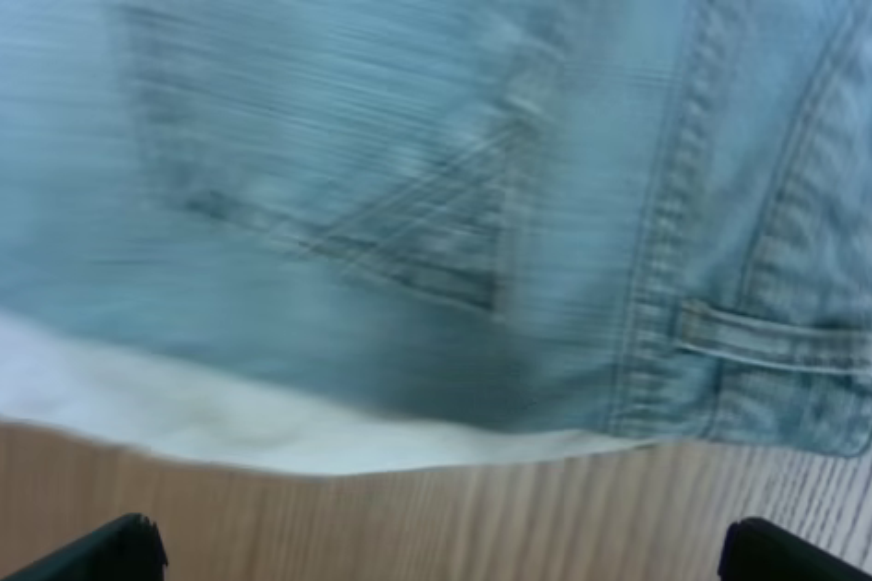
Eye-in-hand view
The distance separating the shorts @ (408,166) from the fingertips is 4 inches.
